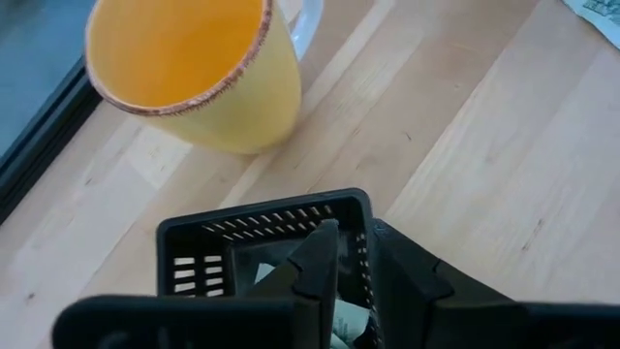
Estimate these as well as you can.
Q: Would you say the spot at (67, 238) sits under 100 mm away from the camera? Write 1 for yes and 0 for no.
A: 0
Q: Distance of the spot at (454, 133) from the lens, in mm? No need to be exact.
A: 200 mm
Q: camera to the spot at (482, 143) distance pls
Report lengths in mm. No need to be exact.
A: 195 mm
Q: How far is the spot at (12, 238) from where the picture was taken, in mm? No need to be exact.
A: 250 mm
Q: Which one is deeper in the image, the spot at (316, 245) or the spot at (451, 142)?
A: the spot at (451, 142)
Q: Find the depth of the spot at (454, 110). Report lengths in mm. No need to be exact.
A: 203 mm
